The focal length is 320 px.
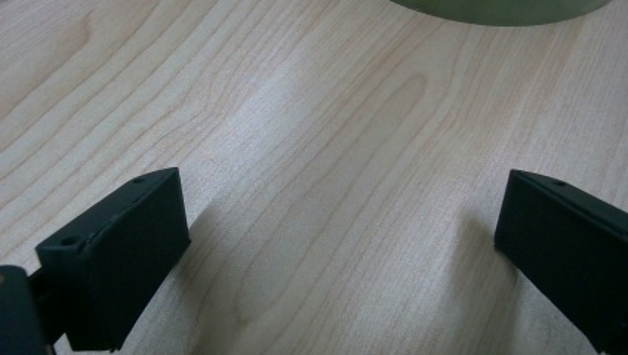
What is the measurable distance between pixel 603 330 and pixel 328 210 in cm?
6.8

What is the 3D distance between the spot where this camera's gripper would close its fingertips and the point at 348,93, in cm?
3.9

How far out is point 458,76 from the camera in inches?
4.86

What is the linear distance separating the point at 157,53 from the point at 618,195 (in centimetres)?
17.2

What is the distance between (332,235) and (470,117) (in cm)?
6.7

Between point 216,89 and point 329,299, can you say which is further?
point 216,89

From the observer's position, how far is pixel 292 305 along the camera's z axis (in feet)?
0.294

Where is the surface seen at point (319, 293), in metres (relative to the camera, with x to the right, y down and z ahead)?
(0.001, 0.033, 0.091)

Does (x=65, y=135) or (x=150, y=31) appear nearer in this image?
(x=65, y=135)

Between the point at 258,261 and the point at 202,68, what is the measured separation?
0.256 ft

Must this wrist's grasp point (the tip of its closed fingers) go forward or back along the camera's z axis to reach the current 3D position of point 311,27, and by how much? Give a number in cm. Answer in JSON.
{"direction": "forward", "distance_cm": 2.0}

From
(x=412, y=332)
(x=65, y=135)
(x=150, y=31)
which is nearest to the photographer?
(x=412, y=332)

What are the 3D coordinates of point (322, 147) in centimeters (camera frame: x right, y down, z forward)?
(0.3, -1.1, 11.0)

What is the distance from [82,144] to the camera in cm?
11.0

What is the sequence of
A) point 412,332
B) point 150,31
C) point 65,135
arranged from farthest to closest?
point 150,31 → point 65,135 → point 412,332

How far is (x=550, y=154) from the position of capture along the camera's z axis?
0.110 meters

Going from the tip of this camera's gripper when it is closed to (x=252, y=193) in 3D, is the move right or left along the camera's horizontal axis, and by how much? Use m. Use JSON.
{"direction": "left", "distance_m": 0.029}

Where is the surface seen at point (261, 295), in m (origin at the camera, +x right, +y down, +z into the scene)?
(-0.015, 0.033, 0.091)

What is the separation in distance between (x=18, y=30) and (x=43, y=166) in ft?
0.228

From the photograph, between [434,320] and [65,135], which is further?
[65,135]

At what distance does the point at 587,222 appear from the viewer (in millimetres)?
63

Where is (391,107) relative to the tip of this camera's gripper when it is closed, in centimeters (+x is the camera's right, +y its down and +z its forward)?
(1.9, -3.3, 0.4)

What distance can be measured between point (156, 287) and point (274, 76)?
3.31 inches

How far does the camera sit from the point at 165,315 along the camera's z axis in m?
0.088

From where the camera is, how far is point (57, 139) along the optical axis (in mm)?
111

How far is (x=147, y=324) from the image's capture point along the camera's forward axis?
0.087 m

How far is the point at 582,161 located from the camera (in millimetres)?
109
